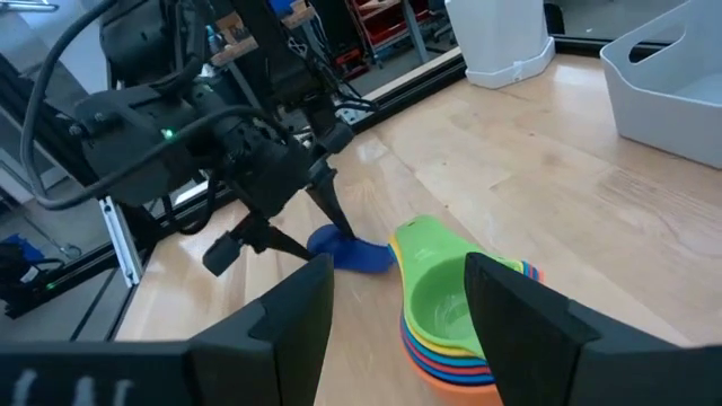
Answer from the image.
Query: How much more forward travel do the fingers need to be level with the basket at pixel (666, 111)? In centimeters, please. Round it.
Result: 19cm forward.
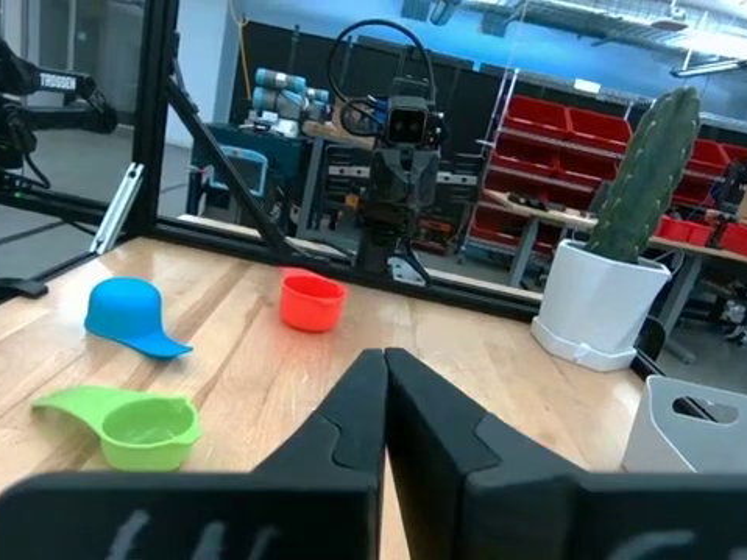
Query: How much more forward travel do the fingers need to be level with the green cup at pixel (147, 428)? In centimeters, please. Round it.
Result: 19cm forward.
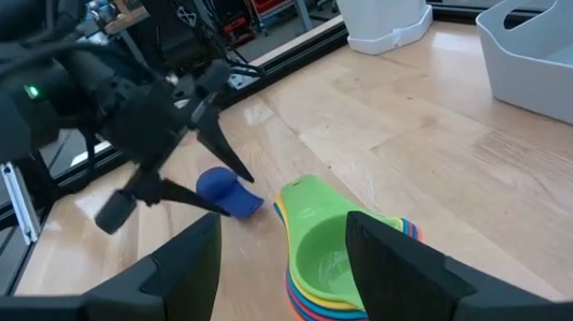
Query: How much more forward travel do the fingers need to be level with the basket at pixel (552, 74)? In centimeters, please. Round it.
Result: 18cm forward.
